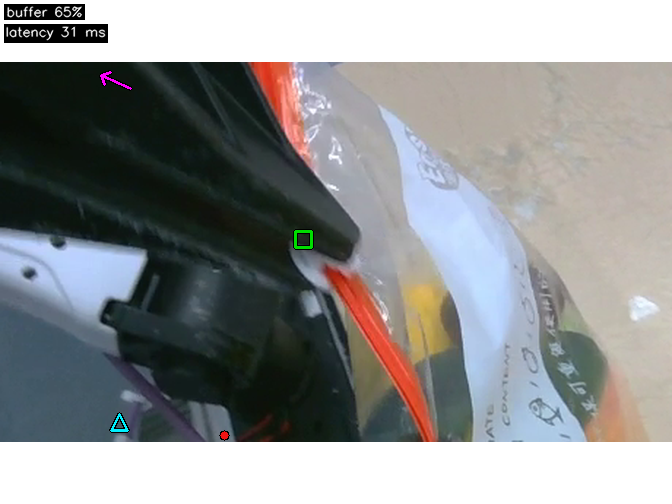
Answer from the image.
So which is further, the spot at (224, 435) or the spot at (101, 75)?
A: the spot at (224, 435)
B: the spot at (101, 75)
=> A
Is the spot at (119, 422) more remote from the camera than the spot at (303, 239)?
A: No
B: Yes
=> B
